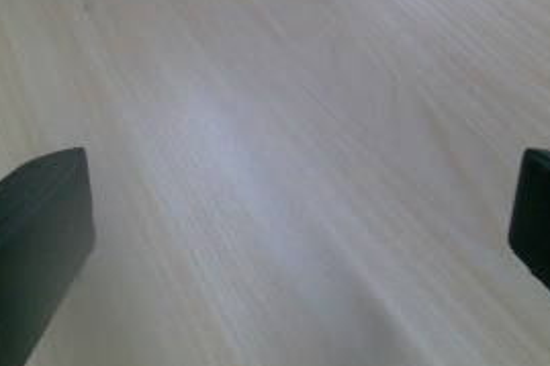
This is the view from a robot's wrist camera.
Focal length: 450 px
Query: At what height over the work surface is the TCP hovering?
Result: I'd estimate 6.4 centimeters.
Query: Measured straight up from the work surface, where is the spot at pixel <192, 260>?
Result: It's 0.0 centimeters up.
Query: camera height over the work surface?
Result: The camera is at 16.3 centimeters.
